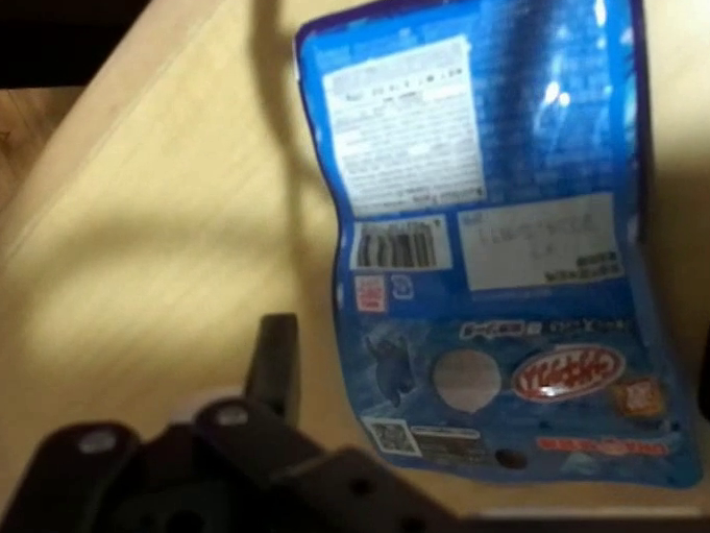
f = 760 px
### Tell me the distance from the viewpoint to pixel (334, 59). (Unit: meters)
approx. 0.180 meters

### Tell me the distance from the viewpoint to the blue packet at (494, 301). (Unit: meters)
approx. 0.172 meters

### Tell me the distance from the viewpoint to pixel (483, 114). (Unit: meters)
approx. 0.164 meters

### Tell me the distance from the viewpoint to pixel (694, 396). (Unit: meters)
approx. 0.169 meters

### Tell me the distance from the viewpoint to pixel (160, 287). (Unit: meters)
approx. 0.256 meters

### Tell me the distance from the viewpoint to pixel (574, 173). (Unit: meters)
approx. 0.156 meters

